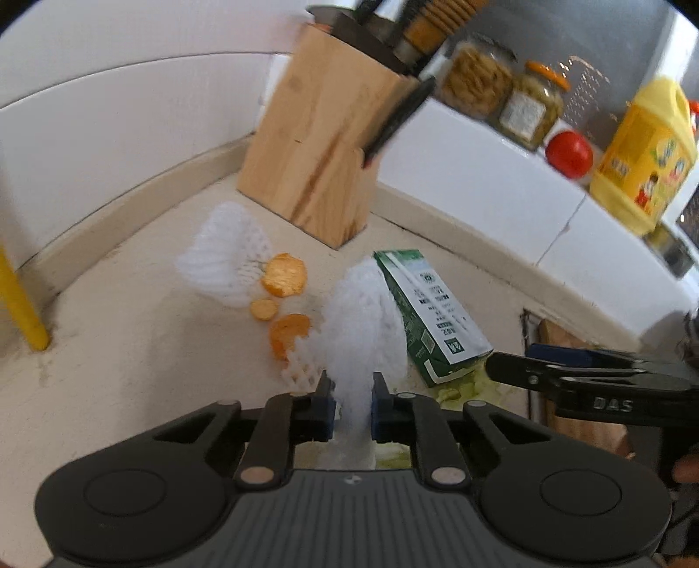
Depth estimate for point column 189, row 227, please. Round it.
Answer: Roughly 30 cm.
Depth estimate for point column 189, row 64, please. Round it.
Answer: Roughly 23 cm.
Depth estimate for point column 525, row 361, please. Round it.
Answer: Roughly 17 cm.
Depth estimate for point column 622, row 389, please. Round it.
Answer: Roughly 11 cm.
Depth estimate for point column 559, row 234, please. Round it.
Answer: Roughly 37 cm.
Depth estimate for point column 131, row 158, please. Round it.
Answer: Roughly 23 cm.
